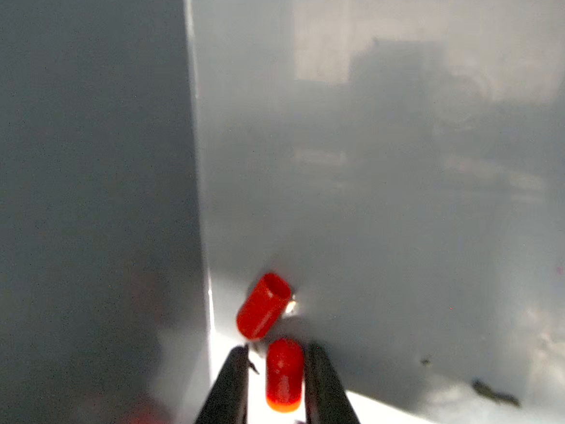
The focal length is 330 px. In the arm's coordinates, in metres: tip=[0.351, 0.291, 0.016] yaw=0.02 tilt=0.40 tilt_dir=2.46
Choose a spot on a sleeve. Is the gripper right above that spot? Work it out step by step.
Sleeve: pixel (284, 372)
Going straight down, the gripper lands at: (281, 365)
Gap right in the picture ≈ 0.002 m
Gap up in the picture ≈ 0.001 m
Picture right, in the arm's axes = (cos(yaw), sin(yaw)) = (cos(0.02), sin(0.02)) = (1.000, 0.020)
Picture up, in the arm's axes = (-sin(yaw), cos(yaw)) = (-0.020, 1.000)
Move = gap right × picture right + gap up × picture up = 0.002 × (1.000, 0.020) + 0.001 × (-0.020, 1.000) = (0.002, 0.001) m
New position = tip + move = (0.351, 0.291) + (0.002, 0.001) = (0.353, 0.292) m
Length of the move = √(0.002² + 0.001²) = 0.002 m
Lined up (within 0.02 m)? 0.002 < 0.02, so yes
